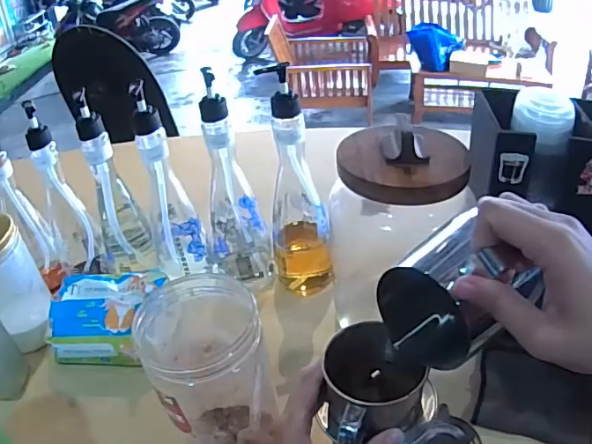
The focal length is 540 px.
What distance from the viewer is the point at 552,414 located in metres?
0.479

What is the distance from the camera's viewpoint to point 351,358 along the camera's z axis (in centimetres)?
39.3

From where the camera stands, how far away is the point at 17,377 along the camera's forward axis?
1.906 feet

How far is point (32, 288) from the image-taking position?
0.600 m

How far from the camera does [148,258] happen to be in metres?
0.656

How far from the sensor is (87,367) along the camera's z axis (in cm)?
57.9

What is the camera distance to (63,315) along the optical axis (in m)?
0.574
